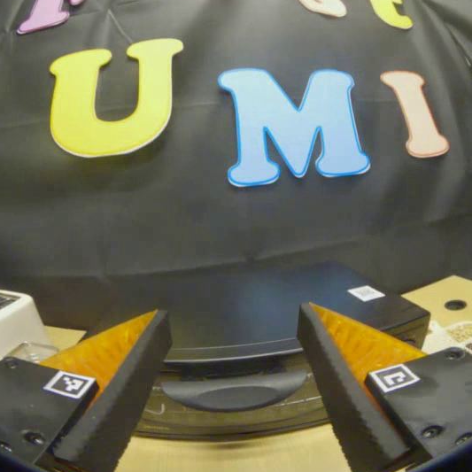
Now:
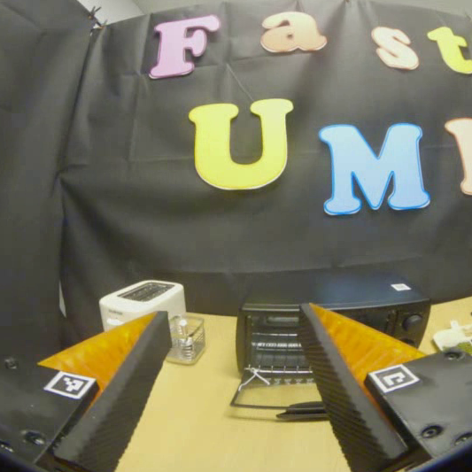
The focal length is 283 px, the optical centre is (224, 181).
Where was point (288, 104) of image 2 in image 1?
[176, 45]
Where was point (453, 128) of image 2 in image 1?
[391, 81]
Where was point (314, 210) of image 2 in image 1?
[215, 181]
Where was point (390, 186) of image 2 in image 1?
[317, 145]
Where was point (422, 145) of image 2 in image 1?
[355, 97]
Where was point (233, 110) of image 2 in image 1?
[105, 56]
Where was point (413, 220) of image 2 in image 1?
[350, 191]
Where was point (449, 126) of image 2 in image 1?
[386, 77]
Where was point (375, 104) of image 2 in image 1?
[294, 49]
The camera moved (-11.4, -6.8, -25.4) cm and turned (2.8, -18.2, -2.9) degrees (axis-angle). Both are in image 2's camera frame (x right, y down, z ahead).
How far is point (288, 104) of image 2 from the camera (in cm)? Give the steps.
Match in image 1: (176, 45)
Lens distortion: too large to triangulate
Depth by eye ≈ 94.2 cm
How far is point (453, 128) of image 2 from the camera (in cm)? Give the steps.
Match in image 1: (391, 81)
Lens distortion: too large to triangulate
Depth by eye ≈ 78.7 cm
